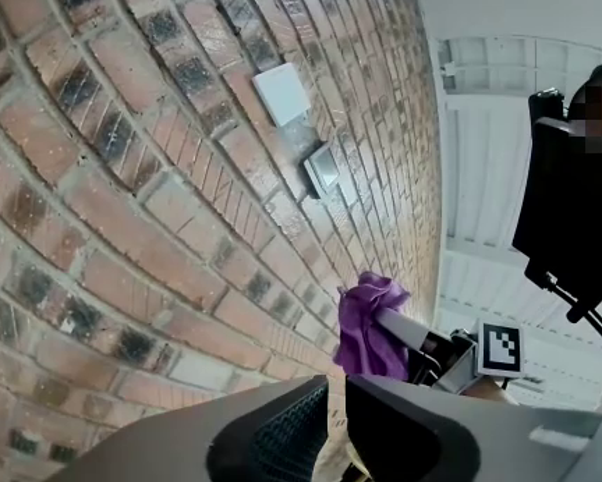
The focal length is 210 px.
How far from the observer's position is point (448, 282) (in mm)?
2330

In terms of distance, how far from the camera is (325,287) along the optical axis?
507 millimetres

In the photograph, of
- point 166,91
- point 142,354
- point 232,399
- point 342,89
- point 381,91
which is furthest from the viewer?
point 381,91

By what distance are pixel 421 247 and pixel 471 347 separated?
110.2cm

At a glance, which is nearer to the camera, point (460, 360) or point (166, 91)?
point (460, 360)

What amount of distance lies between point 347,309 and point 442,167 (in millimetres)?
1384

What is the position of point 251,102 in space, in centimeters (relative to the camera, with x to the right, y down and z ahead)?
(-7.8, -21.0, 29.3)

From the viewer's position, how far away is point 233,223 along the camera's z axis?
12.44 inches

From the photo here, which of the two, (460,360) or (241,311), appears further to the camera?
(241,311)

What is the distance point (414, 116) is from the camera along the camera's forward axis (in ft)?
2.359

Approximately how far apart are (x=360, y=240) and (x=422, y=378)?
433 mm

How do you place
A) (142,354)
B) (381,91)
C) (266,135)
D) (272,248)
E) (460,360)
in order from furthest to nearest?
(381,91) > (272,248) > (266,135) > (142,354) > (460,360)

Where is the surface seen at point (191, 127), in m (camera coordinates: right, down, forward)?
(-0.142, -0.147, 0.247)

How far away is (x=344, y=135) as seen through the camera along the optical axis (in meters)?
0.455

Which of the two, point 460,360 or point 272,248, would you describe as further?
point 272,248

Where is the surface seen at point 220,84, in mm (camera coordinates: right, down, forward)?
(-115, -218, 256)

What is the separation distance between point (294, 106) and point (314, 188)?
0.156 meters

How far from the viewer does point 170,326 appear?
269 millimetres

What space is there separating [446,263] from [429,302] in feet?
2.023

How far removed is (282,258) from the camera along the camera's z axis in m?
0.395

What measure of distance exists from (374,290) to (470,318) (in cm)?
329.2

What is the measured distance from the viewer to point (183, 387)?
286 mm

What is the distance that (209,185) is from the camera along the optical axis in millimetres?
281
